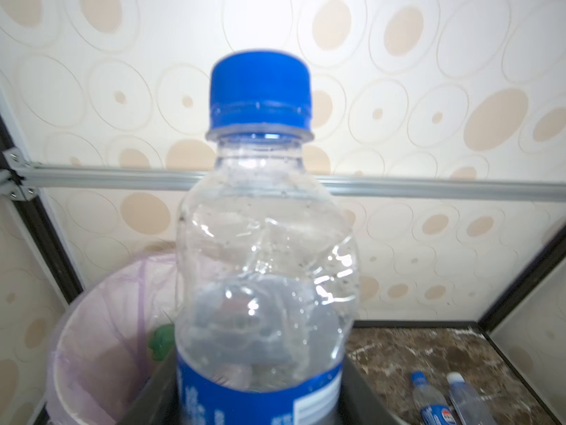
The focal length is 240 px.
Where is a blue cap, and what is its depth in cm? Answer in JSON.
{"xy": [259, 92], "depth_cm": 6.7}
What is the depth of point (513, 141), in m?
0.456
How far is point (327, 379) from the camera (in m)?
0.063
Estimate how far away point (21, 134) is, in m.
0.425
